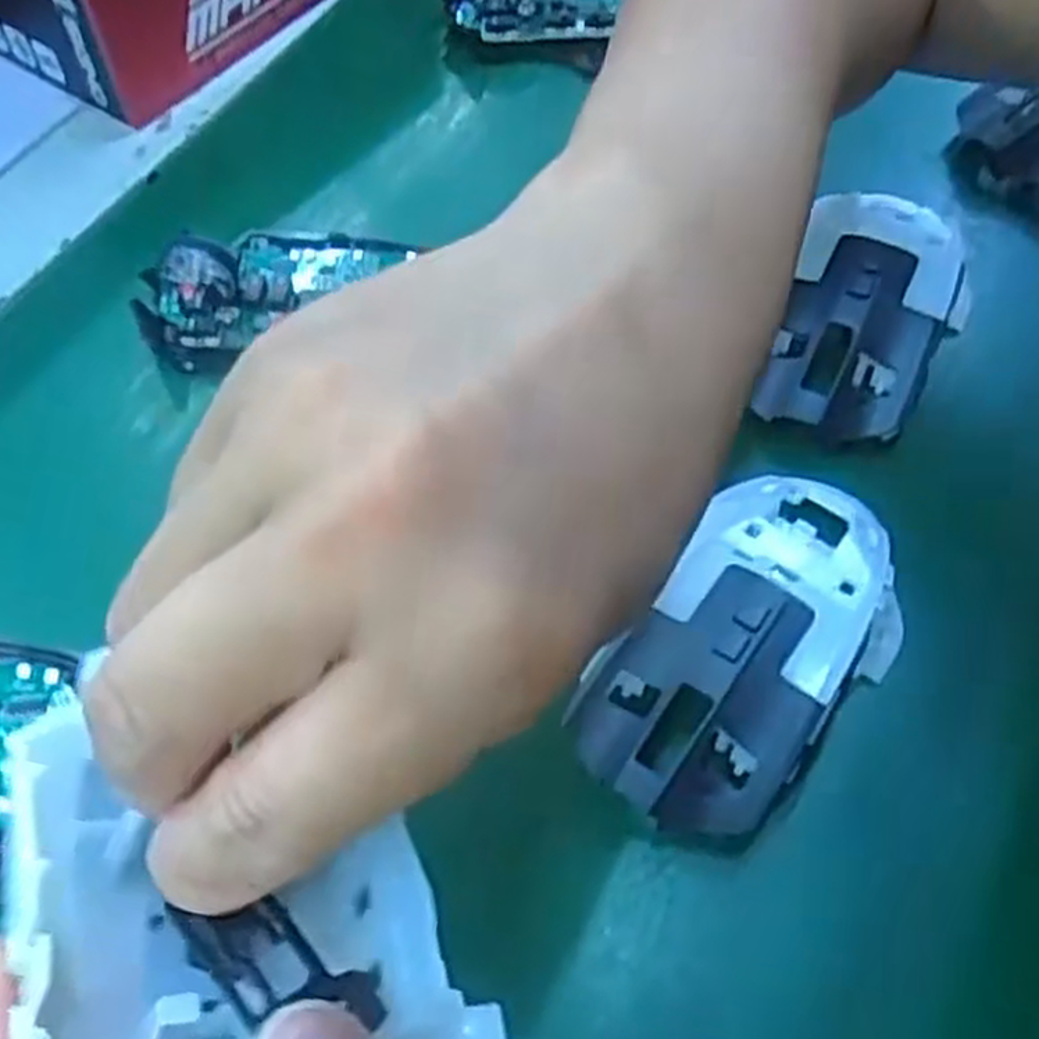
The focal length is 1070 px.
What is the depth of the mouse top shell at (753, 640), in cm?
28.4
